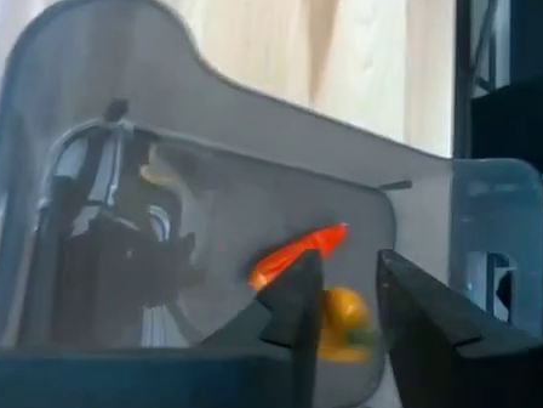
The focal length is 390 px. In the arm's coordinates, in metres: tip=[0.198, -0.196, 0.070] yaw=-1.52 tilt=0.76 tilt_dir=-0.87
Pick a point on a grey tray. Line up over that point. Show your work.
Grey tray: pixel (497, 222)
Where the gripper would land: (230, 257)
Gap right in the image ≈ 0.112 m
Gap up in the image ≈ 0.014 m
Image right, in the arm's axes = (cos(yaw), sin(yaw)) = (cos(-1.52), sin(-1.52)) = (0.051, -0.999)
Image up, in the arm's axes = (-sin(yaw), cos(yaw)) = (0.999, 0.051)
Move = gap right × image right + gap up × image up = 0.112 × (0.051, -0.999) + 0.014 × (0.999, 0.051) = (0.020, -0.111) m
Goal = tip + move = (0.198, -0.196) + (0.020, -0.111) = (0.218, -0.307) m
Length of the move = √(0.020² + (-0.111)²) = 0.113 m
Lined up before the move (within 0.02 m)? 0.113 ≥ 0.02, so no
